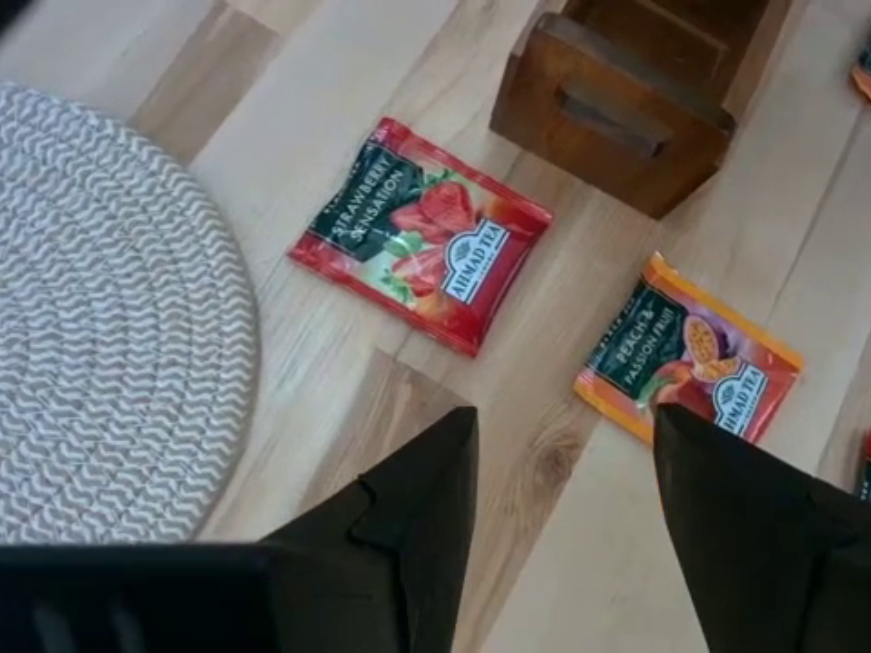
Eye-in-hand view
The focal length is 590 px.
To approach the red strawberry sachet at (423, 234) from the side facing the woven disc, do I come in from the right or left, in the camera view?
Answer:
left
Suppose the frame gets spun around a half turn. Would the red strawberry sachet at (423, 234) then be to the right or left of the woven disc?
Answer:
left
